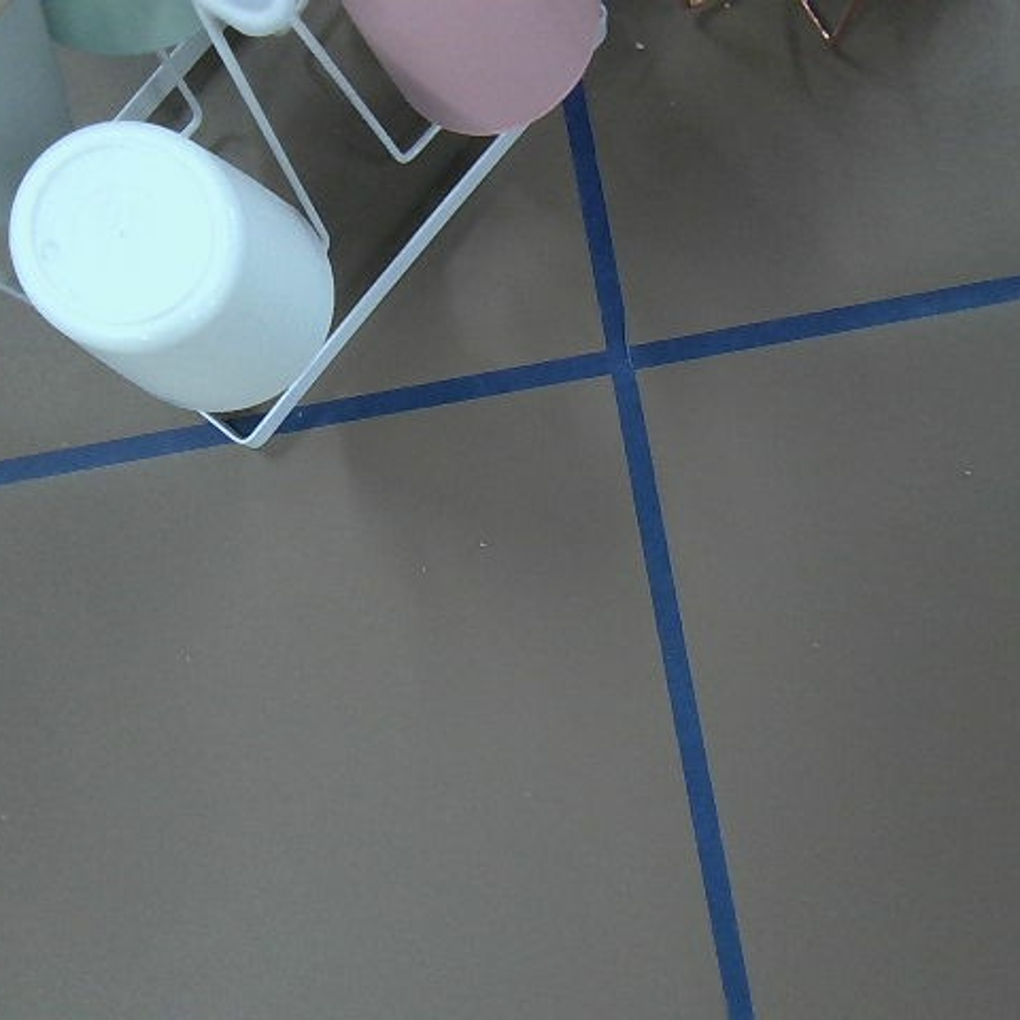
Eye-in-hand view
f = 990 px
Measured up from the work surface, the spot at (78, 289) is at seventeen centimetres.
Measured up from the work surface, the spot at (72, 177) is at seventeen centimetres.
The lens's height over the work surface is thirty-nine centimetres.
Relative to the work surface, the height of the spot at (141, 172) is seventeen centimetres.
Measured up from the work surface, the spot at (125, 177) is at seventeen centimetres.
